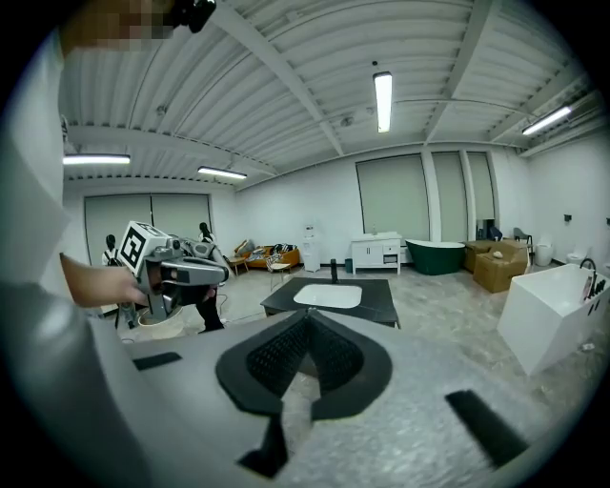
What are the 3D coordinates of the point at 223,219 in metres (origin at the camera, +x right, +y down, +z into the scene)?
(-2.781, -0.645, 4.414)

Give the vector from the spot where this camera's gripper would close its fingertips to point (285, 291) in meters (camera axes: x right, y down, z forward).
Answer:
(-0.154, 0.354, 0.964)

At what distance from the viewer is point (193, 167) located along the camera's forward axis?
2.681m

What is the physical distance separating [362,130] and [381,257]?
2.590 metres

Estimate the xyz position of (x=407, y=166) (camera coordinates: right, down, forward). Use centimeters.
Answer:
(234.5, -168.2, 271.0)

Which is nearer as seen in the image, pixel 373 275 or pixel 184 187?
pixel 373 275

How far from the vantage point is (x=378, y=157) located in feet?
9.578

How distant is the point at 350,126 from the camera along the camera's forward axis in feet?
7.162

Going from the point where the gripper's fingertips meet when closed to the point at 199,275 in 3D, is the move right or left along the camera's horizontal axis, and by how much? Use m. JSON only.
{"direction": "left", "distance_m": 0.158}

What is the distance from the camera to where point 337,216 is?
11.629 feet

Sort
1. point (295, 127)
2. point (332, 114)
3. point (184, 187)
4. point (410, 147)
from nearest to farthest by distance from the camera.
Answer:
point (332, 114)
point (295, 127)
point (410, 147)
point (184, 187)

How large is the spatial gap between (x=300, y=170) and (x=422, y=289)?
12.863ft

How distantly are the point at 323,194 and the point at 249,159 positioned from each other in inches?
79.51

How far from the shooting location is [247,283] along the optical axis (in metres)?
3.222

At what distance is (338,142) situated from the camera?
263.8 cm

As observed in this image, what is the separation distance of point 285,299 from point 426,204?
3553mm

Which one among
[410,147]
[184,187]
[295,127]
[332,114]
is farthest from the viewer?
[184,187]

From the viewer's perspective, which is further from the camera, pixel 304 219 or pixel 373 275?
pixel 304 219

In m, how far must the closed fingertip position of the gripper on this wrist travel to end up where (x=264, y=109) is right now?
2.408

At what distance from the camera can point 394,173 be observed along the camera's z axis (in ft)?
9.445

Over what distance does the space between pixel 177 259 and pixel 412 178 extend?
392.3 centimetres

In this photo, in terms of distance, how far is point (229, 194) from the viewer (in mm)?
4614

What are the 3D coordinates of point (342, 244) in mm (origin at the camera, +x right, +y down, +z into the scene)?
(925, 143, 3571)

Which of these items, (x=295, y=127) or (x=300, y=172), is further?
(x=300, y=172)

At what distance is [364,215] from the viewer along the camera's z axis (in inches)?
130.85

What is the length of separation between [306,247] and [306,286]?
2473 mm

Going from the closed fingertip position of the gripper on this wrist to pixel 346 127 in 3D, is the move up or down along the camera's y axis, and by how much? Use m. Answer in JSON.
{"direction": "up", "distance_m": 2.128}
